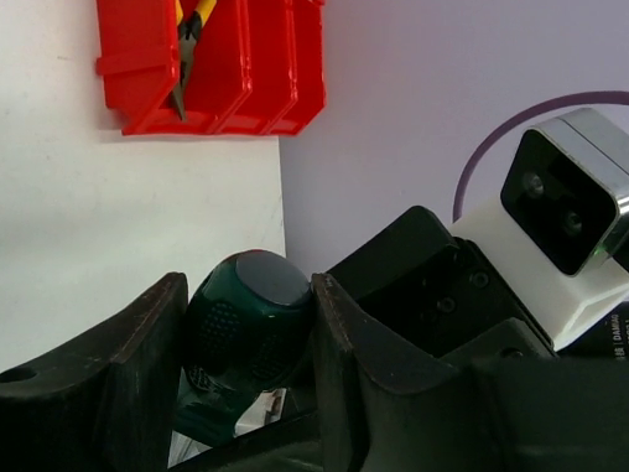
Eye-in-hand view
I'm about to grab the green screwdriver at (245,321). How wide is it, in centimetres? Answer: 3.3 cm
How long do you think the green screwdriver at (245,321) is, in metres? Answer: 0.063 m
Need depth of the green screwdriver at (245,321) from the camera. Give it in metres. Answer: 0.124 m
